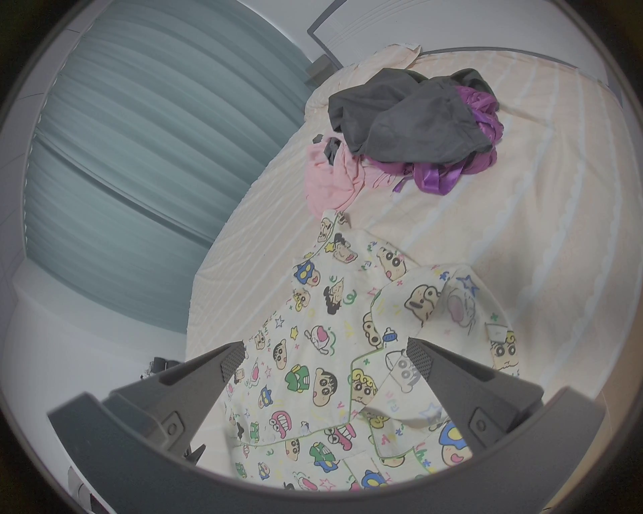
The distance from the camera to the surface at (257,176) is 1268 millimetres.
Comparing the surface at (361,181) and the surface at (476,214), the smaller distance from the camera belongs to the surface at (476,214).
Comparing the surface at (282,264) and the surface at (440,254), the smaller distance from the camera belongs to the surface at (440,254).
In camera coordinates, the surface at (365,160) has a depth of 341 millimetres.
From the viewpoint of this photo, the surface at (324,241) is 333 millimetres away.
As the crow flies, the surface at (365,160) to the surface at (476,214) is 253 millimetres.
